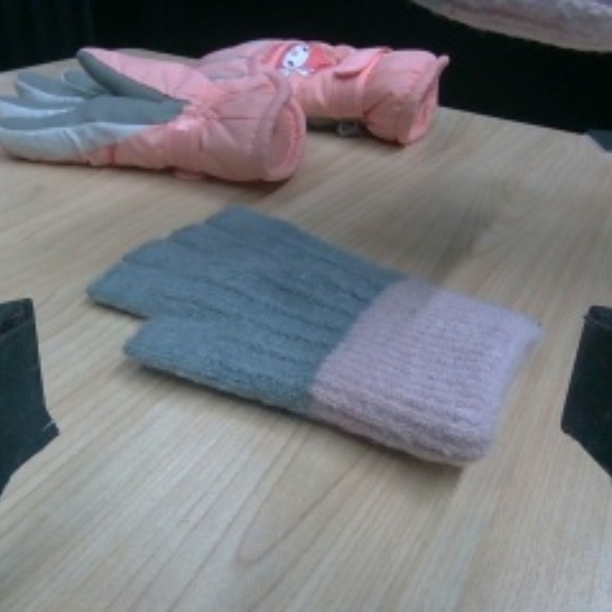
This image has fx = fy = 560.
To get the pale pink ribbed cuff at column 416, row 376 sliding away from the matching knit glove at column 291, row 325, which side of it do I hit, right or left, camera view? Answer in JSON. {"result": "left"}
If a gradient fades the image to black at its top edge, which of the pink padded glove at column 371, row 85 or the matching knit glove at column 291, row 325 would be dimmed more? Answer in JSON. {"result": "the pink padded glove"}
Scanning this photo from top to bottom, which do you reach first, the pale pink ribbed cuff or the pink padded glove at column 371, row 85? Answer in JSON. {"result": "the pink padded glove"}
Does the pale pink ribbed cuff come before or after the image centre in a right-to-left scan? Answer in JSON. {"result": "before"}
